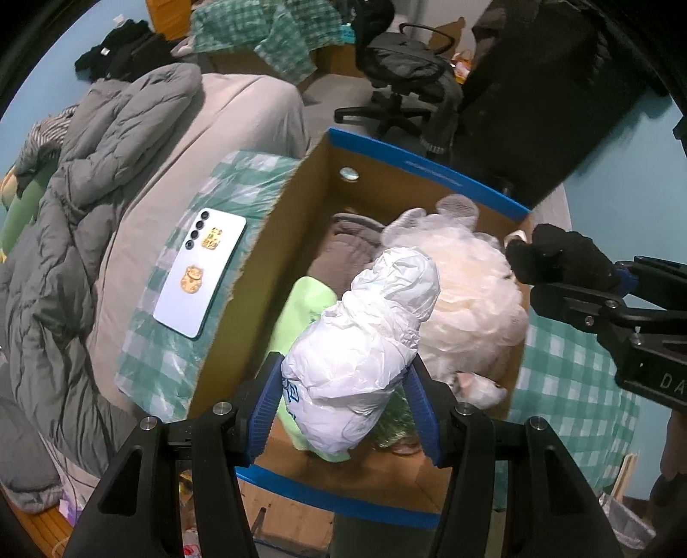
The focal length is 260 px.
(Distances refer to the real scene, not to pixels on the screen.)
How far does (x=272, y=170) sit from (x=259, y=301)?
205 millimetres

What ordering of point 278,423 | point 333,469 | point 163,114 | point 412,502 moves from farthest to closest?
point 163,114
point 278,423
point 333,469
point 412,502

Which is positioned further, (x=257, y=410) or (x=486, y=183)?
(x=486, y=183)

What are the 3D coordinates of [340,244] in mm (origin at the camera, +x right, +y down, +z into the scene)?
(-1, -43, 253)

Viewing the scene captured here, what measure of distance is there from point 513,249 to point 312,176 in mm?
197

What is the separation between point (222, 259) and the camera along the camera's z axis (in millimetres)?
286

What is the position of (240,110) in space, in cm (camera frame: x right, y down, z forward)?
(-33.9, -59.8, 69.2)

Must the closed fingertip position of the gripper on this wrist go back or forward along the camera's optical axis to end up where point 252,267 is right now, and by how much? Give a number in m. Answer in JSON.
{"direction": "forward", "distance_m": 0.058}

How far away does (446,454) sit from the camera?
0.060 meters

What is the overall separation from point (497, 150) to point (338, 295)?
100.3 centimetres

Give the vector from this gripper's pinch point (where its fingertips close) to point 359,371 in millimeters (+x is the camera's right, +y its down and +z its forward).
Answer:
(6, -6, -43)

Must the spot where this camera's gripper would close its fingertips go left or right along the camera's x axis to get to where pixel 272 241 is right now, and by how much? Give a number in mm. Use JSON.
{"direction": "left", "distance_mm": 56}

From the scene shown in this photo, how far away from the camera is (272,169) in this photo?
1.088 ft

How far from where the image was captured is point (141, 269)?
1.753 ft

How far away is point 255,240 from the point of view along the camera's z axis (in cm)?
18.0

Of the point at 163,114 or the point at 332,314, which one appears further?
the point at 163,114

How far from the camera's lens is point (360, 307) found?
0.097m

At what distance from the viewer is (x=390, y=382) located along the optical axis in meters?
0.092

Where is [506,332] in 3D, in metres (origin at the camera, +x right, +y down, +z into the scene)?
(0.130, 0.035, 0.177)

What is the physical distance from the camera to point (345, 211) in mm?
316

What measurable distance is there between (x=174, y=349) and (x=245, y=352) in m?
0.111

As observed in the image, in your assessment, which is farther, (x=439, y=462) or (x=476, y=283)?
(x=476, y=283)

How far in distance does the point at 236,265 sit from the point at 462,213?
9.95 inches

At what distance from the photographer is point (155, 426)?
5.9 cm

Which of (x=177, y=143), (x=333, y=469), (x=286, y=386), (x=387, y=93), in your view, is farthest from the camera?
(x=387, y=93)

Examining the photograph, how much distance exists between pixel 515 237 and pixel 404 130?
135.4cm

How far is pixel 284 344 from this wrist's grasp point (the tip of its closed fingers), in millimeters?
117
